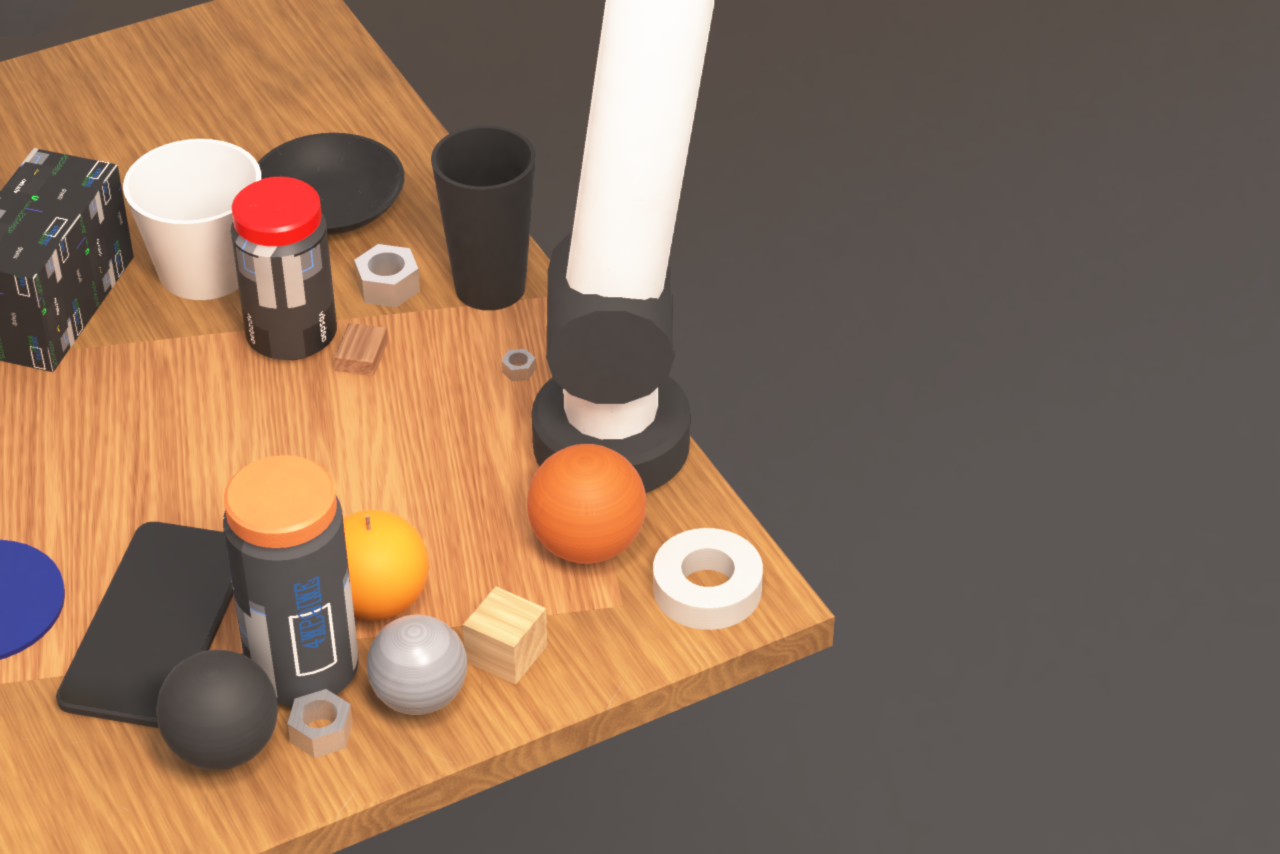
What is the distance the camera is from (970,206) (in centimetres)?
303.4

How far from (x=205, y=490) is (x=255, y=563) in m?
0.224

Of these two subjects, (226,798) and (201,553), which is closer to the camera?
(226,798)

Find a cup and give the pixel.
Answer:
(486, 211)

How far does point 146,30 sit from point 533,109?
1.222 metres

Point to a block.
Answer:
(361, 349)

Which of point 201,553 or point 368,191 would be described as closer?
point 201,553

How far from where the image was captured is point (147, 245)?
1.729 m

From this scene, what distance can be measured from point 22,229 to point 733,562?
514mm

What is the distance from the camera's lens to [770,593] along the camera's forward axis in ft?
5.102

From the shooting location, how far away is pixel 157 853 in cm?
141.6

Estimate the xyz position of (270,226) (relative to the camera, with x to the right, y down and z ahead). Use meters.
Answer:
(-0.231, -0.125, 1.628)

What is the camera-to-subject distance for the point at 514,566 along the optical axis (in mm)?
1571

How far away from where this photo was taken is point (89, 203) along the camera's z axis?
1.696 meters

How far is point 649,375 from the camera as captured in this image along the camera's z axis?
1.548 m

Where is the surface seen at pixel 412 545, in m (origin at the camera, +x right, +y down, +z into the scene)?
(-0.132, 0.069, 1.513)

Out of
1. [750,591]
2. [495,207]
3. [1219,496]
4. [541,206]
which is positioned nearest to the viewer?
[750,591]

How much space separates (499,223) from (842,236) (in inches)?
53.30

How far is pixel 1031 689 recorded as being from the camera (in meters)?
2.498
